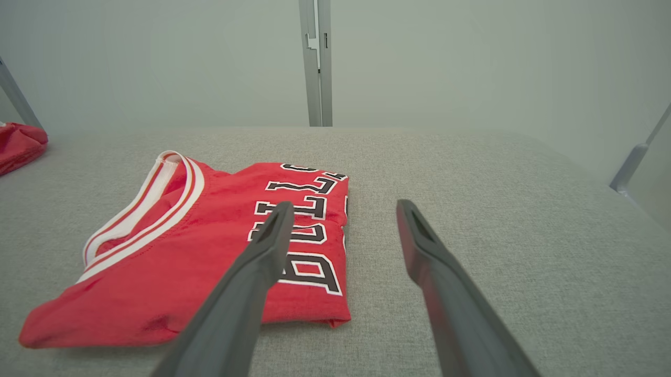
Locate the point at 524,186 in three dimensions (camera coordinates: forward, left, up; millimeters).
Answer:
(316, -237, 1)

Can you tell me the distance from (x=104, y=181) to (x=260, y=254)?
36.7 centimetres

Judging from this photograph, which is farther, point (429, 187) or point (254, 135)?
point (254, 135)

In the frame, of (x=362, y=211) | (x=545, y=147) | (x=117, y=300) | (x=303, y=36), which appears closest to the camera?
(x=117, y=300)

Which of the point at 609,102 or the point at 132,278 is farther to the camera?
the point at 609,102

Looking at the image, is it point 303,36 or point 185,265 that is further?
point 303,36

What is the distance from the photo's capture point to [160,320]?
0.16 metres

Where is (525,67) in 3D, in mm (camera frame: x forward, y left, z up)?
(635, -483, 302)

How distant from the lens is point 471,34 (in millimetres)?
600

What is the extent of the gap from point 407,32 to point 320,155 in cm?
44.4

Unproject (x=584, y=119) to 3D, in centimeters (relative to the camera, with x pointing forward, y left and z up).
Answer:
(70.2, -71.2, 19.1)

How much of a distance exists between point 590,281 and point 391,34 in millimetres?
606

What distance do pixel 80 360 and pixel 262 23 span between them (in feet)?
2.22

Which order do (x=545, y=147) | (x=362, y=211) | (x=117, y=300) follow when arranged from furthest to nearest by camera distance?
(x=545, y=147) → (x=362, y=211) → (x=117, y=300)

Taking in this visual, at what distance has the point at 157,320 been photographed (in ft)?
0.54

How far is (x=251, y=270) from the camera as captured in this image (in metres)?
0.07

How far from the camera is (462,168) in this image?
34.7cm

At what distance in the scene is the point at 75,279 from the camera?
0.21 metres

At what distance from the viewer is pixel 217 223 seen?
8.67 inches

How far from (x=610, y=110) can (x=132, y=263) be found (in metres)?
1.08

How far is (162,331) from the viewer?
0.539 feet

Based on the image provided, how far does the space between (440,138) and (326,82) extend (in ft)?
1.25

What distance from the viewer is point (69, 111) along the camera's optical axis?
76.5 centimetres
